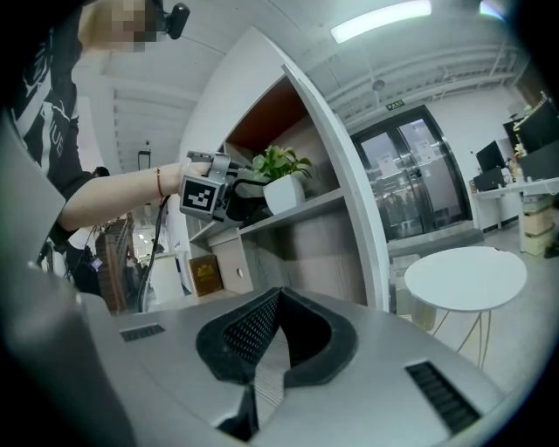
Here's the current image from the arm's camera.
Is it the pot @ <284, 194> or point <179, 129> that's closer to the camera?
the pot @ <284, 194>
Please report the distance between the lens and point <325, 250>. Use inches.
The depth is 12.3 in.
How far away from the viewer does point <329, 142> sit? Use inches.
Roughly 6.1 in.
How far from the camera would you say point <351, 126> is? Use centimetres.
That's 201.0 cm.
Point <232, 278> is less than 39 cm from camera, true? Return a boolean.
false
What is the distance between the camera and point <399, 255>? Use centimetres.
It's about 185.5 cm away.
